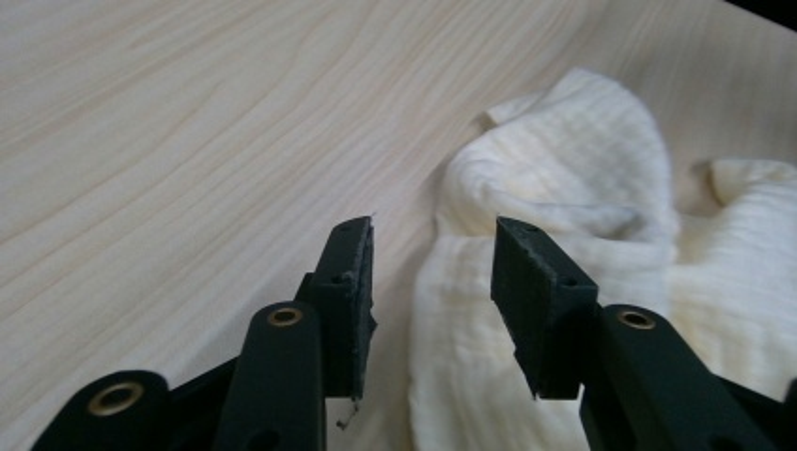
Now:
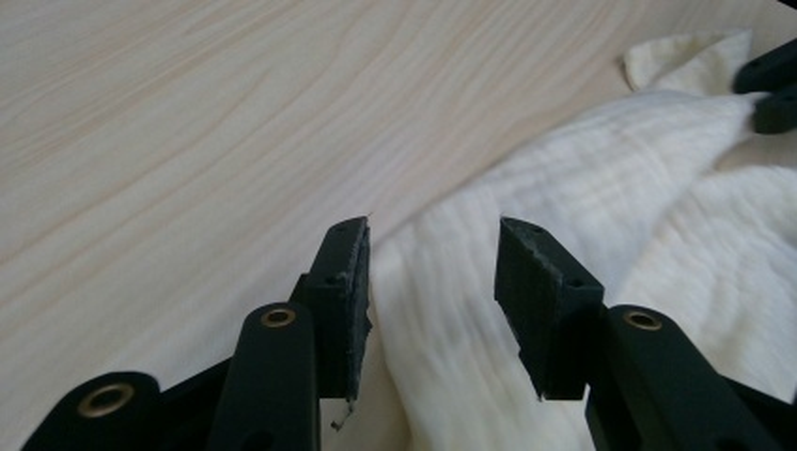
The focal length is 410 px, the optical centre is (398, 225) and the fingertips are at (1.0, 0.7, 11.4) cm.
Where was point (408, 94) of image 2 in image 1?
[369, 101]
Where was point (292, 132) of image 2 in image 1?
[246, 144]
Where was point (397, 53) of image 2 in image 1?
[356, 61]
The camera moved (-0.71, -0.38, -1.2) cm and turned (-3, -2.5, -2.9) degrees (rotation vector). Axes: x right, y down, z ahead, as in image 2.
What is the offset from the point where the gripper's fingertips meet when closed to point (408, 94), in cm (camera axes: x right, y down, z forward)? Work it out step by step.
Match in image 1: (369, 101)
Lens distortion: small
Corrected for the turn = (369, 101) rotated by (3, 2.5, 2.9) degrees = (394, 77)
Parallax in y = 77 - 94 = -17 px
Pixels from centre = 77 - 225 = -148 px
Depth = (focal length * move down - pixels from centre * move ahead) / parallax = (410 * (-0.38) - (-148) * (-1.2)) / (-17) = (-155.8 - 177.6) / (-17) = -333.4 / (-17) = 19.6 cm
Right of the camera = (x - centre x) * depth / focal length = (408 - 398) * 19.6 / 410 = 0.5 cm
Down from the camera = (y - centre y) * depth / focal length = (94 - 225) * 19.6 / 410 = -6.3 cm
From the fingertips = (right, down, depth) - fingertips = (0.5, -6.3, 19.6) - (1.0, 0.7, 11.4) = (-0.5, -7.0, 8.2) cm
Would closing now pinch that exact spot? no
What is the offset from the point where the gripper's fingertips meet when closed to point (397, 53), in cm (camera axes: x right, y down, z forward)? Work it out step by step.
Match in image 1: (356, 61)
Lens distortion: small
Corrected for the turn = (356, 61) rotated by (3, 2.5, 2.9) degrees = (382, 35)
Parallax in y = 35 - 53 = -18 px
Pixels from centre = 35 - 225 = -190 px
Depth = (focal length * move down - pixels from centre * move ahead) / parallax = (410 * (-0.38) - (-190) * (-1.2)) / (-18) = (-155.8 - 228) / (-18) = -383.8 / (-18) = 21.3 cm
Right of the camera = (x - centre x) * depth / focal length = (397 - 398) * 21.3 / 410 = -0.1 cm
Down from the camera = (y - centre y) * depth / focal length = (53 - 225) * 21.3 / 410 = -8.9 cm
From the fingertips = (right, down, depth) - fingertips = (-0.1, -8.9, 21.3) - (1.0, 0.7, 11.4) = (-1.1, -9.6, 9.9) cm
Would closing now pinch that exact spot? no
